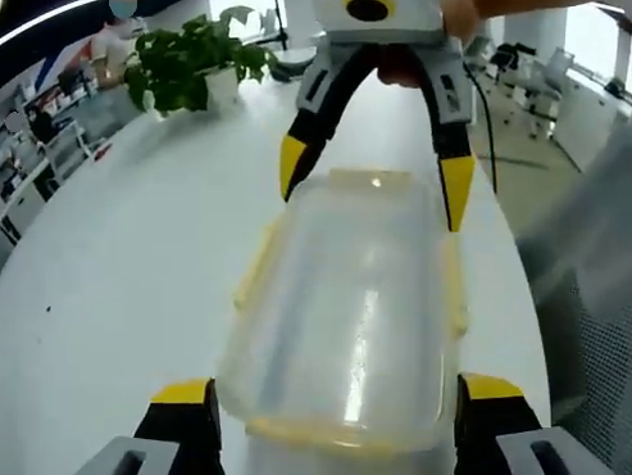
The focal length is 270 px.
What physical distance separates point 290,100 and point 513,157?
1.966 metres

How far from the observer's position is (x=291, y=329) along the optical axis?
7.39 inches

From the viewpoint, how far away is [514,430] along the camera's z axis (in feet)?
0.183

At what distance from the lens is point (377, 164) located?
0.343 m

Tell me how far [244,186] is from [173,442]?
31.9cm

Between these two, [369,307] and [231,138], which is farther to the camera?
[231,138]

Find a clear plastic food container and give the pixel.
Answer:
[349, 317]

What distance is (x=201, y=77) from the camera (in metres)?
0.502

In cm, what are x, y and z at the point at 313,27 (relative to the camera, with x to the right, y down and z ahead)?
(-13.7, -396.0, 401.0)

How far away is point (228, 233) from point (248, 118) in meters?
0.365

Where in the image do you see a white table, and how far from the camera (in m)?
(112, 279), 0.272 m

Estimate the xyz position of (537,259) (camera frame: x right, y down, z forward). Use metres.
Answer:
(0.228, 0.019, 0.212)

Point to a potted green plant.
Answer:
(182, 67)

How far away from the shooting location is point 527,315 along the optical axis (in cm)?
17.0

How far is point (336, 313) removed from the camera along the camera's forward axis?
191 millimetres

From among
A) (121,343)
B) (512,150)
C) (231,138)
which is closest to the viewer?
(121,343)

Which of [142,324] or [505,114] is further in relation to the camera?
[505,114]

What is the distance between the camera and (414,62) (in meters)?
0.143

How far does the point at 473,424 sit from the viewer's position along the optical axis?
0.069 m

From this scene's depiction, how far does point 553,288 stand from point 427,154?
9.58 inches
